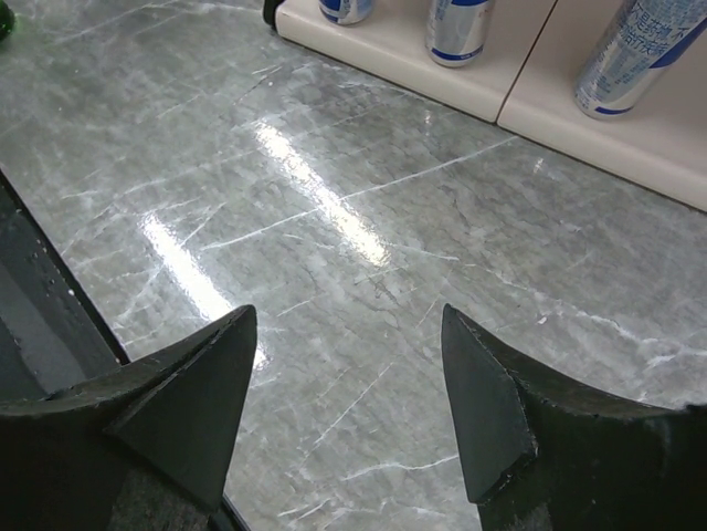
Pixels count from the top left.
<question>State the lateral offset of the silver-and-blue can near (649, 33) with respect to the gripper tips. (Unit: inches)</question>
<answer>7.3 inches right</answer>
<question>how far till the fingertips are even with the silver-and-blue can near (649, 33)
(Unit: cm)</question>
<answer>20.5 centimeters</answer>
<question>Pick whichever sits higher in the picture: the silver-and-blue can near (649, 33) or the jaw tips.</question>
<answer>the silver-and-blue can near (649, 33)</answer>
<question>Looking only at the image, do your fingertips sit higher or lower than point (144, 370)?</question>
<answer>higher</answer>
